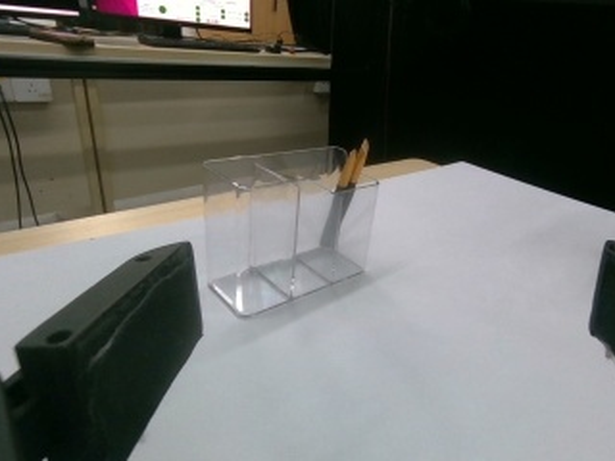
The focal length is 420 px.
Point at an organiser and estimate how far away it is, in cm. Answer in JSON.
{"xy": [289, 223], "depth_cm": 29.1}
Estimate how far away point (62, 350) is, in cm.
5.2
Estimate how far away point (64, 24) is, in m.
1.430
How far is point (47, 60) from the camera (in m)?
0.878
